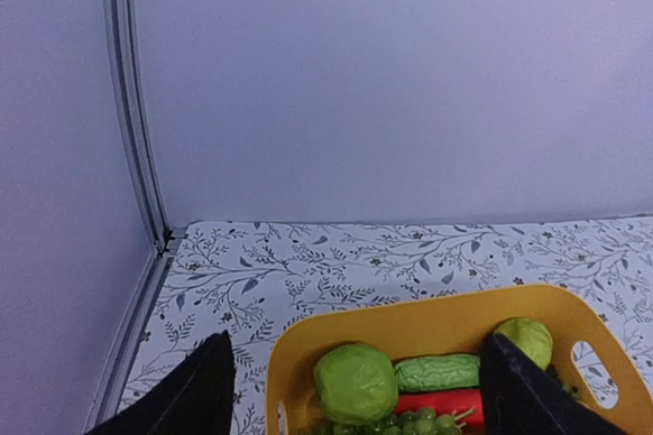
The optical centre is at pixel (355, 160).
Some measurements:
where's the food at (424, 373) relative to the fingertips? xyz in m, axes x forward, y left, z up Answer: (0.237, -0.067, -0.156)
